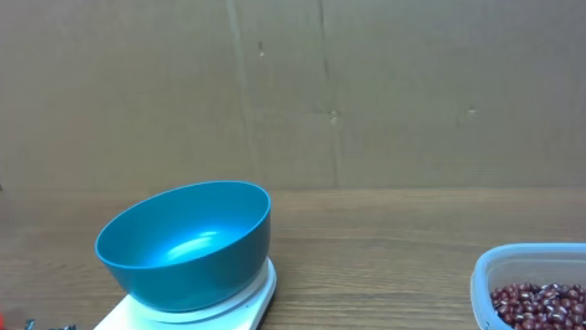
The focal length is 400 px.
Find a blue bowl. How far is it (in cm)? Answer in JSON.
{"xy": [181, 248], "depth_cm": 45.6}
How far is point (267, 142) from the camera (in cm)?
66.2
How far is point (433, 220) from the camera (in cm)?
51.5
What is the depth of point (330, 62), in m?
0.576
